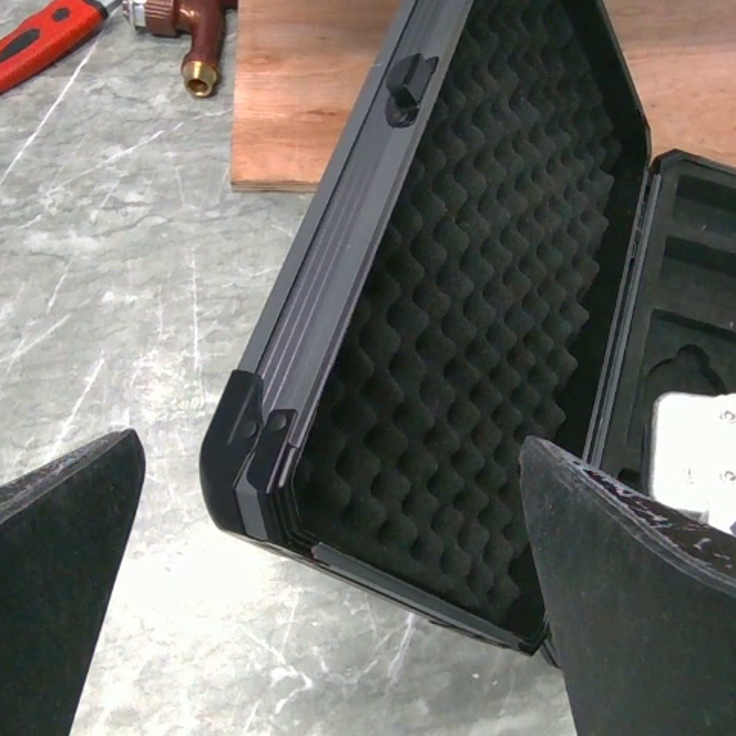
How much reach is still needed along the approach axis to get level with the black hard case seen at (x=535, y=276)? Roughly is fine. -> 18 cm
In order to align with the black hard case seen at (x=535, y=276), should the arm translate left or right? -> right
